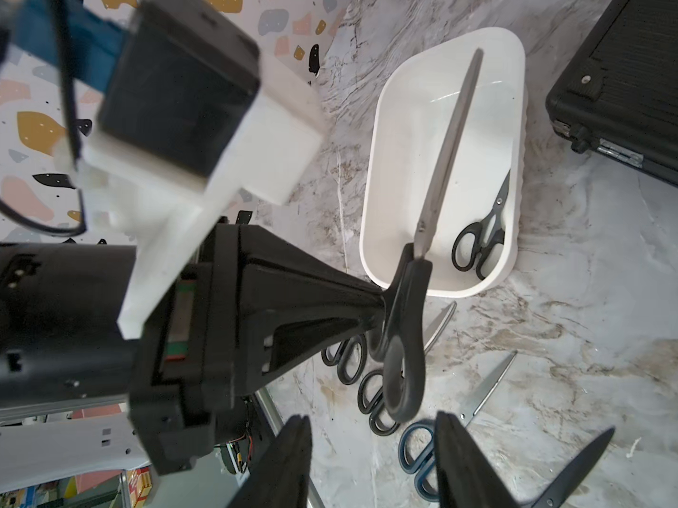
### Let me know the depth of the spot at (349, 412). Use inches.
16.4 inches

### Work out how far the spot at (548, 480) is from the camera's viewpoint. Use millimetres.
255 millimetres

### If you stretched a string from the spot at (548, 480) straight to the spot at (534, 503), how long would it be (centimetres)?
2.2 centimetres

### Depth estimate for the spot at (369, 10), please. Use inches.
20.3 inches

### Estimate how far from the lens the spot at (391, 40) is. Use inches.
18.4 inches

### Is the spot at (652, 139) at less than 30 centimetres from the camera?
Yes

